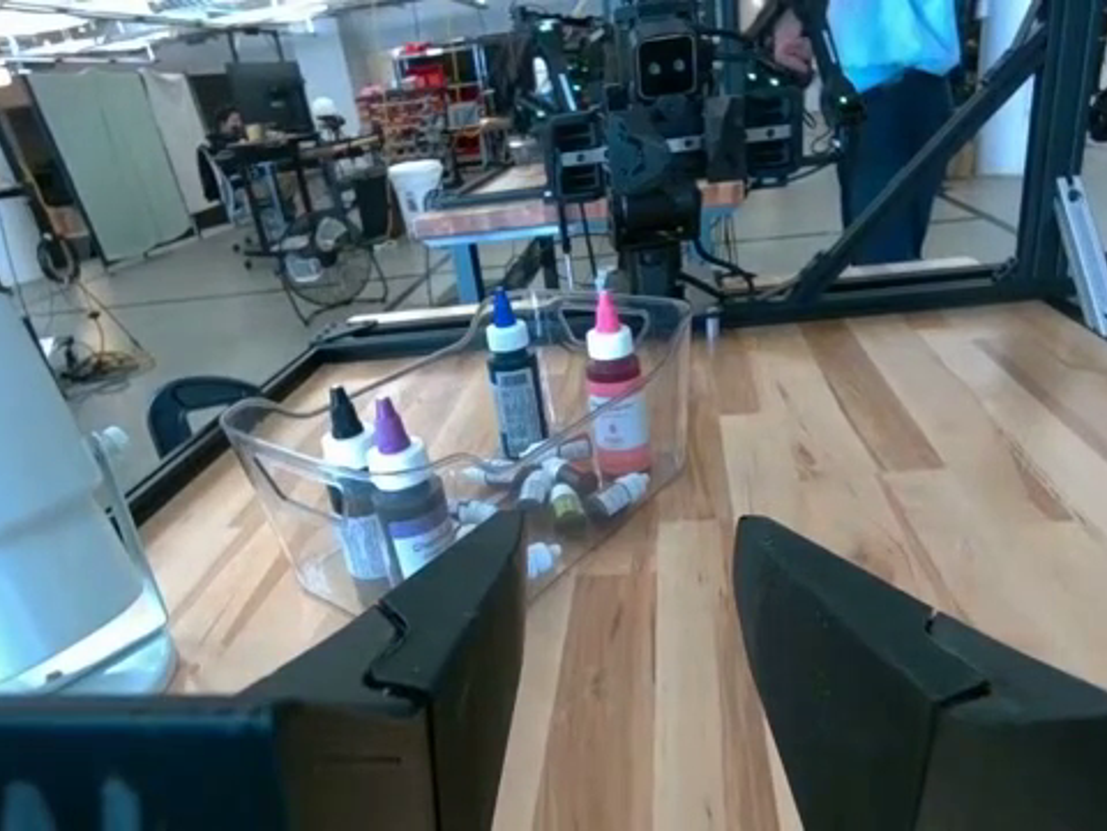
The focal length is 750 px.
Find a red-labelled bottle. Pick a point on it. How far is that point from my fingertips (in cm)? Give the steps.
Where the fingertips would meet: at (646, 552), depth ≈ 11.0 cm
Red-labelled bottle: at (621, 425), depth ≈ 44.6 cm
Ahead = object depth − fingertip depth = 44.6 − 11.0 = 33.6 cm
Right of the fingertips ≈ 1.6 cm
Down from the fingertips ≈ -1.6 cm
Distance = √(ahead² + right² + down²) = √(33.6² + 1.6² + (-1.6)²) = 33.7 cm
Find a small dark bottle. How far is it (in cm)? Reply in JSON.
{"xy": [508, 338], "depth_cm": 50.3}
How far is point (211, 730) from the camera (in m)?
0.034
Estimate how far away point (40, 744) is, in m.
0.034
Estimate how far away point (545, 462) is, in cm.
40.7
